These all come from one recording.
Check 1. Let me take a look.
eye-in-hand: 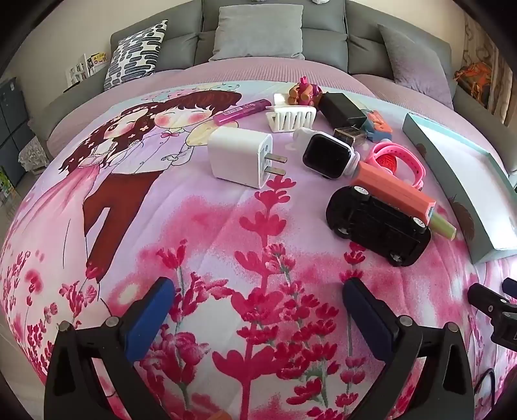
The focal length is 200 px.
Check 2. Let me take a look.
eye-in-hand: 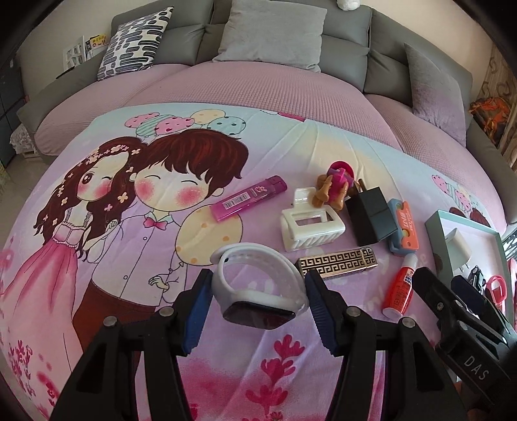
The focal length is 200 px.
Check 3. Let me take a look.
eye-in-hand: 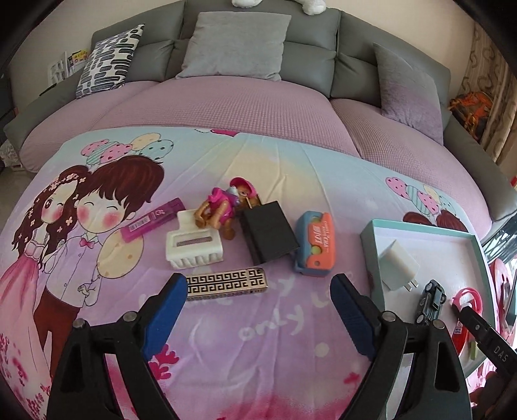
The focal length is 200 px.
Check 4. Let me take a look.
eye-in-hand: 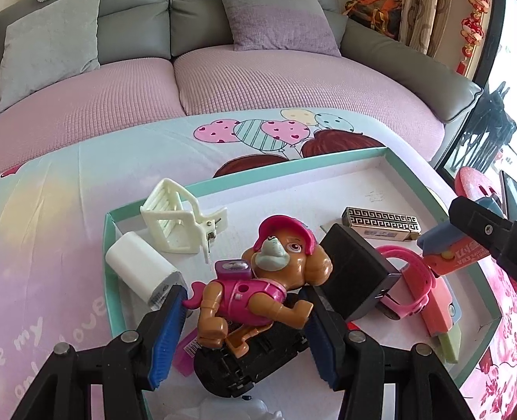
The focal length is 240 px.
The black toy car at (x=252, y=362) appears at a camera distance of 108 mm.
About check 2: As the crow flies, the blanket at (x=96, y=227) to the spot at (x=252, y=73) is 558 mm.
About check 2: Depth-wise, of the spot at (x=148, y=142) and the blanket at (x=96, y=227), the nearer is the blanket at (x=96, y=227).
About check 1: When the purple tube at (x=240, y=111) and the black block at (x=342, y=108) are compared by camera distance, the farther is the purple tube.
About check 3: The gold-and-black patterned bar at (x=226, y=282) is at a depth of 166 mm.
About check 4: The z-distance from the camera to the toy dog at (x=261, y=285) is 103 mm.
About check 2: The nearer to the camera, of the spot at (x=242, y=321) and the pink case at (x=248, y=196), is the spot at (x=242, y=321).
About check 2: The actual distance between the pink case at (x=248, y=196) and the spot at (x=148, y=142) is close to 181 mm.
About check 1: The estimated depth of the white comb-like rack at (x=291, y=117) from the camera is 196 mm.
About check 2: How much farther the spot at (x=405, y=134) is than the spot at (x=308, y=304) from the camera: 315 mm.
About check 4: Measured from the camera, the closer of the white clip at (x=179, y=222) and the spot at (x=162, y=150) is the white clip at (x=179, y=222).
